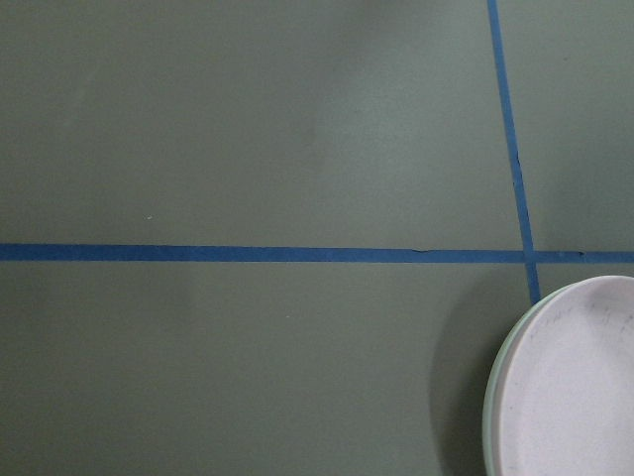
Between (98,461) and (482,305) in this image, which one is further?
(482,305)

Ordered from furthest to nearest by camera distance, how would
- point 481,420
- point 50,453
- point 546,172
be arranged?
point 546,172 → point 481,420 → point 50,453

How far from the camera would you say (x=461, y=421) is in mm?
320

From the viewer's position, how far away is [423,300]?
0.331 metres

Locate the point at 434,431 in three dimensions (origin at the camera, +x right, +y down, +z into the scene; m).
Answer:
(0.080, 0.130, 0.313)

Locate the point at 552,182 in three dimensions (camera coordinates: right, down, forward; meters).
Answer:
(0.197, -0.048, 0.386)

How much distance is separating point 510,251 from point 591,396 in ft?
0.401

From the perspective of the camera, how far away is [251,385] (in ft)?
0.941

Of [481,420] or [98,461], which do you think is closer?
[98,461]

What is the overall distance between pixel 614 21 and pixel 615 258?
0.792ft

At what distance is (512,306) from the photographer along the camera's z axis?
350 millimetres

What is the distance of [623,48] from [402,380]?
0.393 metres

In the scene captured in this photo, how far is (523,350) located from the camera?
31.8 cm

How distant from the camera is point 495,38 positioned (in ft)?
1.312

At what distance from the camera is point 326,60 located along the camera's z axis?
1.139 feet

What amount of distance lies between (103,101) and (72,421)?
7.65 inches

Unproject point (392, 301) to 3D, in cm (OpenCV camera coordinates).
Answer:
(5.3, 4.3, 32.4)

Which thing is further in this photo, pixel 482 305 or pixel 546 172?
pixel 546 172

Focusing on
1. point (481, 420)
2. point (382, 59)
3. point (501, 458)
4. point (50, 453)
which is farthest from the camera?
point (382, 59)

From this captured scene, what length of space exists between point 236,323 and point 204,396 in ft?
0.153

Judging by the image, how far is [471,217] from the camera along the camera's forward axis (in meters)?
0.356

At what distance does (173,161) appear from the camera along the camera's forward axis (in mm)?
300

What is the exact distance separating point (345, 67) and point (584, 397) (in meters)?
0.305
